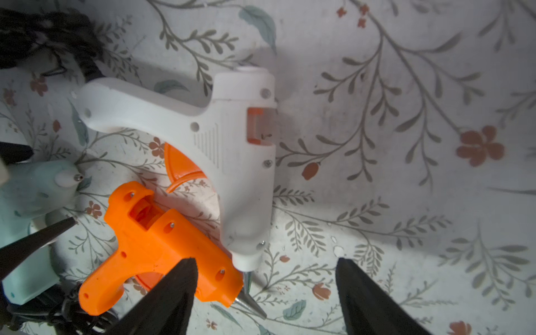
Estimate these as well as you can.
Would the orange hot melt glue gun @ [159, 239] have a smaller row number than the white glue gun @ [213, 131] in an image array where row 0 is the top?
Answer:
no
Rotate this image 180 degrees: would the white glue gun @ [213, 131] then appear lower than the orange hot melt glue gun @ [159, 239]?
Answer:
yes
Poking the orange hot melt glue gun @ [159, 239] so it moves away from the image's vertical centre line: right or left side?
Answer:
right
